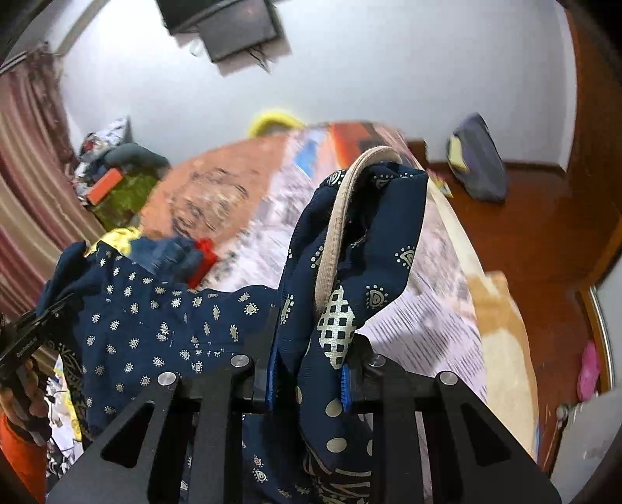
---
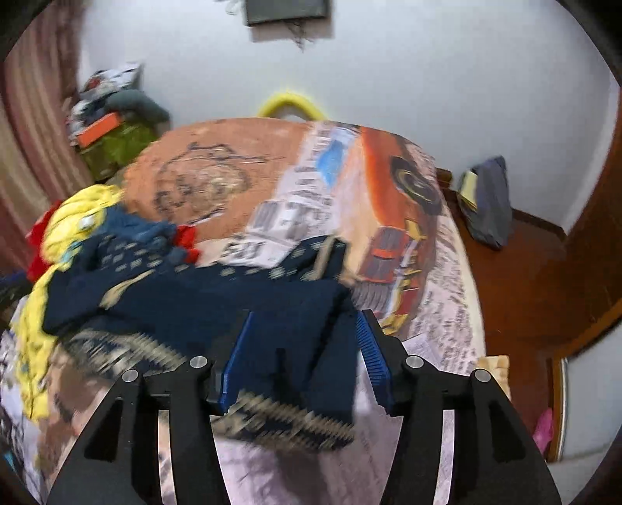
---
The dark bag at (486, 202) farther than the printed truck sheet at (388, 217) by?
Something like 0.533 metres.
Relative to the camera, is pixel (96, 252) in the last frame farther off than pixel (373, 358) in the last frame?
yes
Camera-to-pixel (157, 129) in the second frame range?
1.332 metres from the camera.
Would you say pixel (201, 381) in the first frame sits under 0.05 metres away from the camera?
no
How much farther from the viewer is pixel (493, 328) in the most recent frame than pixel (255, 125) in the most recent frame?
0.185 metres more distance.
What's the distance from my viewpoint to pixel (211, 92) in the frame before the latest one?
About 1.087 metres from the camera.
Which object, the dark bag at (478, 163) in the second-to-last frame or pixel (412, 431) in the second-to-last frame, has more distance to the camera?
The more distant is the dark bag at (478, 163) in the second-to-last frame.
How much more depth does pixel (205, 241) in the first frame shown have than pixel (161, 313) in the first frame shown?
About 0.339 metres.
